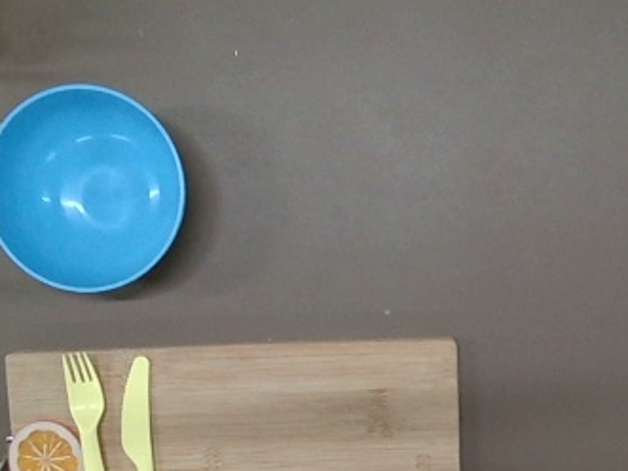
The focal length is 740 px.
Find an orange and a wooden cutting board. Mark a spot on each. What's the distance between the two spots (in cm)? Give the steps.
Orange: at (44, 451), depth ≈ 53.8 cm
Wooden cutting board: at (310, 454), depth ≈ 53.9 cm
Gap in the image plane ≈ 19.5 cm
Depth gap = 53.9 − 53.8 = 0.1 cm
Straight-line distance = √(gap in the image plane² + depth gap²) = √(19.5² + 0.1²) = 19.5 cm
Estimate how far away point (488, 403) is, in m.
0.546
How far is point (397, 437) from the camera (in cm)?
53.6
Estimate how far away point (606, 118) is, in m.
0.524
